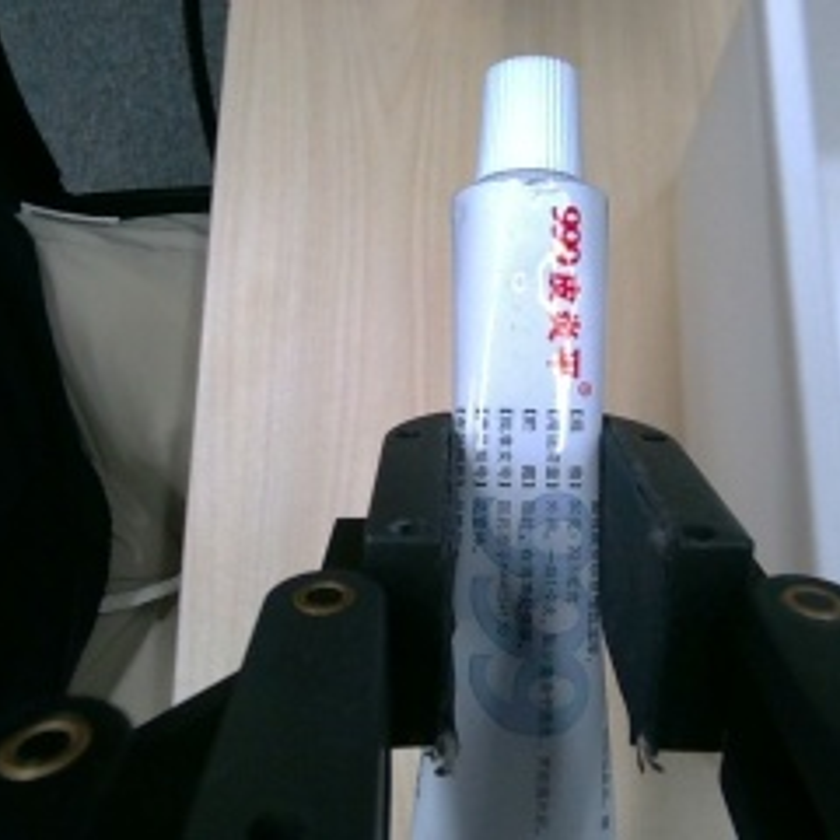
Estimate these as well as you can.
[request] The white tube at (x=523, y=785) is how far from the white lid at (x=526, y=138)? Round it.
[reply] ~9 centimetres
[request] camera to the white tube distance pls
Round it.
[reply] Its depth is about 9 centimetres.
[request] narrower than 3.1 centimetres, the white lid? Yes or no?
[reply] yes
